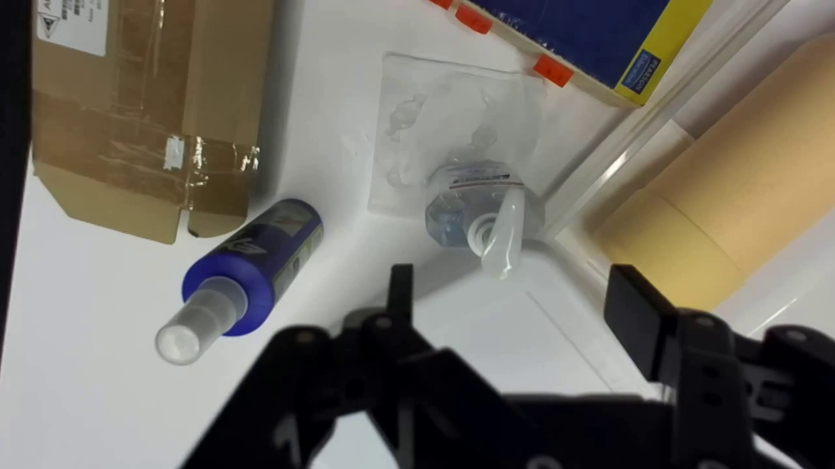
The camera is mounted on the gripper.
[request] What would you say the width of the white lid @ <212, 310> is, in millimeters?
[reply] 22mm
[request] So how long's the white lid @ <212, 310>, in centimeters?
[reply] 5.1cm
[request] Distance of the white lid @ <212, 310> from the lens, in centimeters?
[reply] 23.2cm
